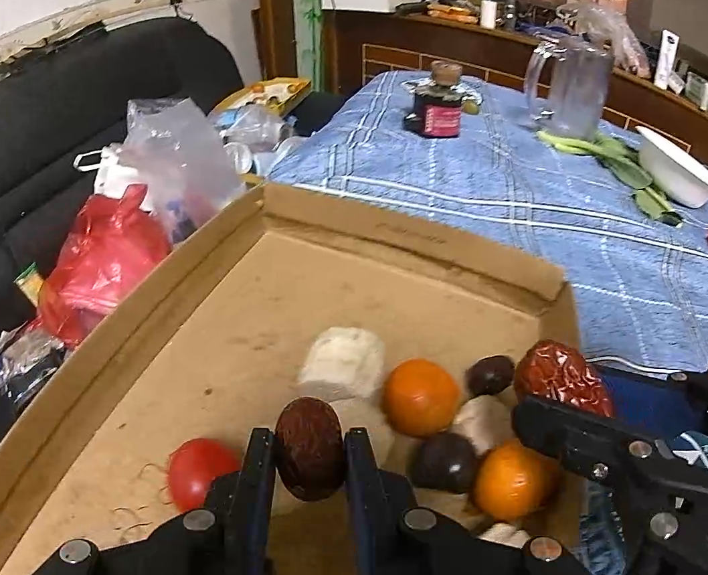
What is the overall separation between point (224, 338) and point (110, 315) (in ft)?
0.205

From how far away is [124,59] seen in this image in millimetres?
826

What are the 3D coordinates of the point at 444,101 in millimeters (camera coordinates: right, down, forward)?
(103, -206, 416)

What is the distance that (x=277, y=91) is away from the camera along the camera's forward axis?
1.156 m

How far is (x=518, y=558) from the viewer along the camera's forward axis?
2.61 inches

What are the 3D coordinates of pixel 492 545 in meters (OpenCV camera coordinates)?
(0.031, 0.053, 0.071)

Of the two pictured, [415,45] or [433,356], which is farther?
[415,45]

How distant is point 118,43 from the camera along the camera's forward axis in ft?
2.673

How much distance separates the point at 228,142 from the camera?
34.56 inches

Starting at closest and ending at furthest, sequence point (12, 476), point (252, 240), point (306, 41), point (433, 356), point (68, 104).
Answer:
point (12, 476), point (433, 356), point (252, 240), point (68, 104), point (306, 41)

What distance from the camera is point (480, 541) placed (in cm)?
7.2

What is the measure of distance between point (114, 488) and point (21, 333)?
701mm

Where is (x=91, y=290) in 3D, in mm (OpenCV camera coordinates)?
(-367, -5, 495)

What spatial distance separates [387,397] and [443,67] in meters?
0.371

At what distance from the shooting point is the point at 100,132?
2.608 ft

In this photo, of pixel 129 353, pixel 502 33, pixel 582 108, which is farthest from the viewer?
pixel 502 33

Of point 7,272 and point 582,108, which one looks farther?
point 7,272

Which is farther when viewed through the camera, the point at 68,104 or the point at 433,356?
the point at 68,104

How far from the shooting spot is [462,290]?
25.5 cm

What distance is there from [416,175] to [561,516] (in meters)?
0.275

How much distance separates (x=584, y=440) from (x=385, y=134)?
1.245 feet

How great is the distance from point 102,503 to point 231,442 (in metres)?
0.064

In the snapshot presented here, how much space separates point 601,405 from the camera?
0.377 ft
